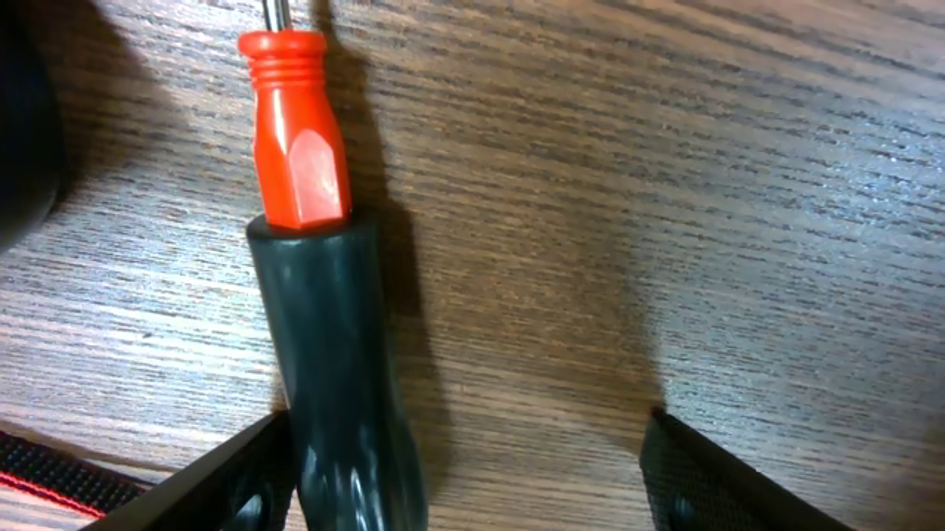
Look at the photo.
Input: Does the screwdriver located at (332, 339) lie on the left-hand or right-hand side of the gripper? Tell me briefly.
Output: Should be left.
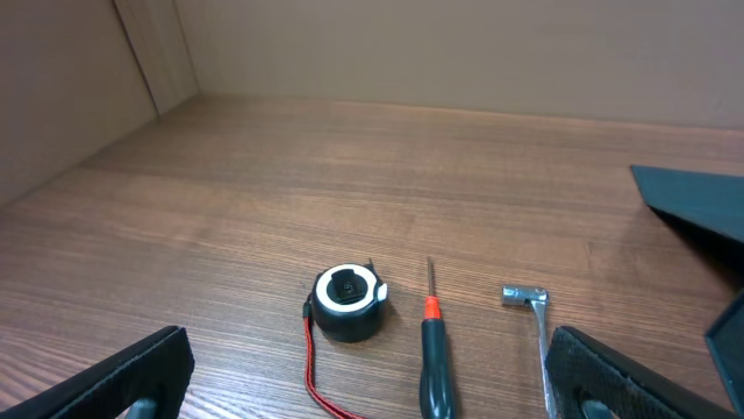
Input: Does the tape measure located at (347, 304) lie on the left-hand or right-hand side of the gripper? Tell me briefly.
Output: Should be left.
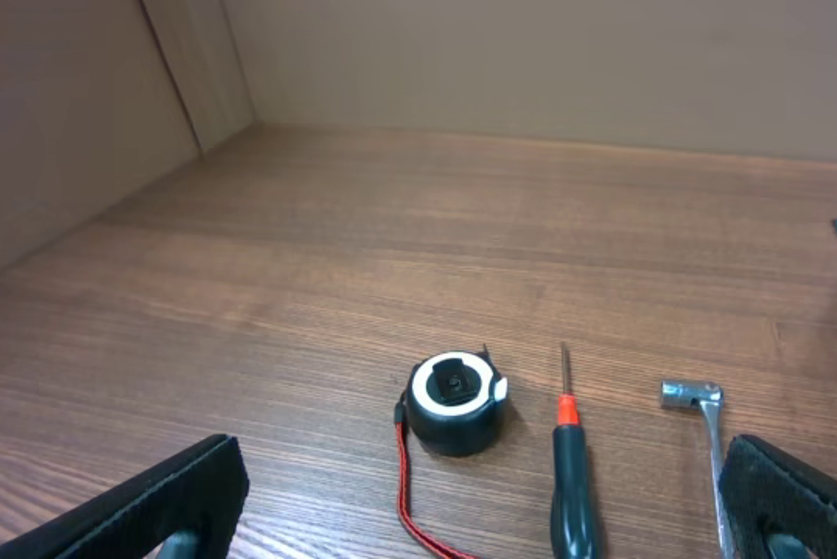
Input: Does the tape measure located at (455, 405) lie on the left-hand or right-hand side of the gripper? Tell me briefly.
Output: Should be left.
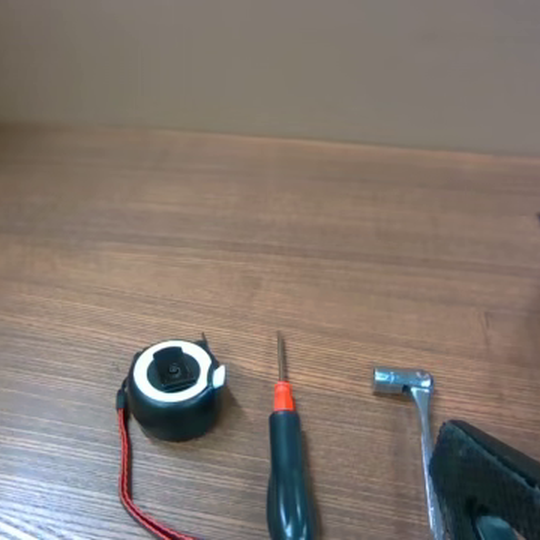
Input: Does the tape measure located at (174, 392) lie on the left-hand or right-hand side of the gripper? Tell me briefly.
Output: Should be left.
